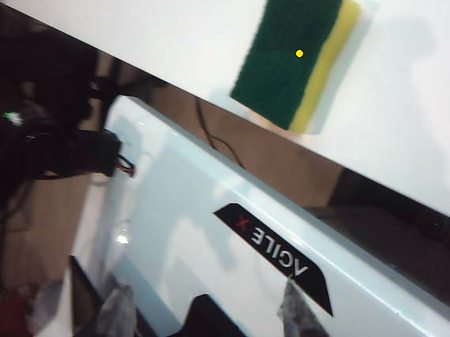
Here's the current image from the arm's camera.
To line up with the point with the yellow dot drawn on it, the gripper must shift right.
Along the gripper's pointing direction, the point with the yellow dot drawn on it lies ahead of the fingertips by 203 mm.
